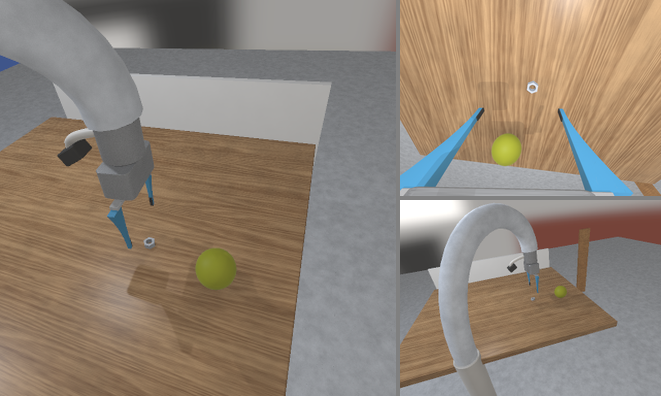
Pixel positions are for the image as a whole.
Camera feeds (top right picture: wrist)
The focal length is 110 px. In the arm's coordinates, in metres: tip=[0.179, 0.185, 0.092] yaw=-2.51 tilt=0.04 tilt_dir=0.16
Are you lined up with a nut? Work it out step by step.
Nut: pixel (534, 90)
Where the gripper would land: (525, 88)
Offset right in the picture ≈ 0.017 m
Offset up in the picture ≈ -0.001 m
Picture right, in the arm's axes = (cos(yaw), sin(yaw)) = (cos(-2.51), sin(-2.51)) = (-0.807, -0.590)
Picture up, in the arm's axes = (-sin(yaw), cos(yaw)) = (0.590, -0.807)
Move = offset right × picture right + offset up × picture up = 0.017 × (-0.807, -0.590) + (-0.001) × (0.590, -0.807) = (-0.014, -0.009) m
New position = tip + move = (0.179, 0.185) + (-0.014, -0.009) = (0.165, 0.176) m
Distance to move = √((-0.014)² + (-0.009)²) = 0.017 m
Lined up (within 0.02 m)? 0.017 < 0.02, so yes
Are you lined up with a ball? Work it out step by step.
Ball: pixel (506, 149)
Where the gripper would land: (525, 88)
Offset right in the picture ≈ -0.036 m
Offset up in the picture ≈ -0.111 m
Picture right, in the arm's axes = (cos(yaw), sin(yaw)) = (cos(-2.51), sin(-2.51)) = (-0.807, -0.590)
Picture up, in the arm's axes = (-sin(yaw), cos(yaw)) = (0.590, -0.807)
Move = offset right × picture right + offset up × picture up = -0.036 × (-0.807, -0.590) + (-0.111) × (0.590, -0.807) = (-0.036, 0.111) m
New position = tip + move = (0.179, 0.185) + (-0.036, 0.111) = (0.143, 0.296) m
Distance to move = √((-0.036)² + 0.111²) = 0.117 m
Lined up (within 0.02 m)? 0.117 ≥ 0.02, so no
